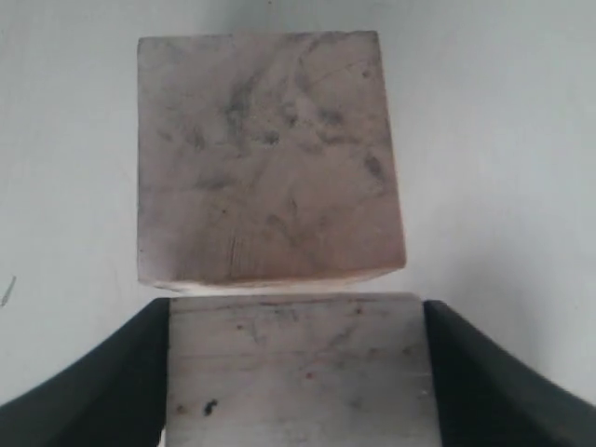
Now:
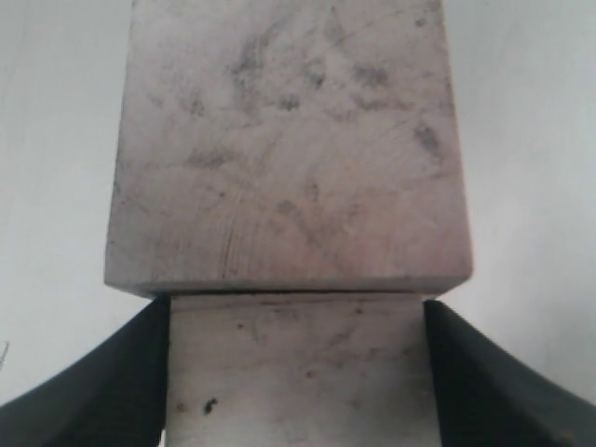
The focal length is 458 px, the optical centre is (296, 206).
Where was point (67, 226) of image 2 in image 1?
[67, 173]
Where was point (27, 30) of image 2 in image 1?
out of view
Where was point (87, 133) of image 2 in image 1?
[83, 90]
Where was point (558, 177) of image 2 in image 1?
[478, 158]
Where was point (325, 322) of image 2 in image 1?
moved
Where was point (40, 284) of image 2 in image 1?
[43, 222]
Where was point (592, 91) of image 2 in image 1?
[512, 90]
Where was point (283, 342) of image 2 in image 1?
moved
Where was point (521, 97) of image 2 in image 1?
[458, 90]
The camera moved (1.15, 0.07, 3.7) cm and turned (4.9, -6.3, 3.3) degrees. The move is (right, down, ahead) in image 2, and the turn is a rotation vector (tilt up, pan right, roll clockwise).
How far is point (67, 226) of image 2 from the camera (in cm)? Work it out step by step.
In image 1: (67, 173)
Lens distortion: small
Without the rotation = (67, 173) rotated by (-4.9, 6.3, -3.3) degrees = (127, 224)
Parallax in x = 127 − 67 = 60 px
Pixels from centre = 127 − 296 = -169 px
Depth = (focal length × move right − pixels from centre × move ahead) / parallax = (458 × 1.15 − (-169) × 3.7) / 60 = (526.7 − (-625.3)) / 60 = 1152 / 60 = 19.2 cm
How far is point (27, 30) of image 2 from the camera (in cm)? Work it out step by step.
In image 1: out of view, so can't triangulate
Depth by eye ≈ 22.3 cm
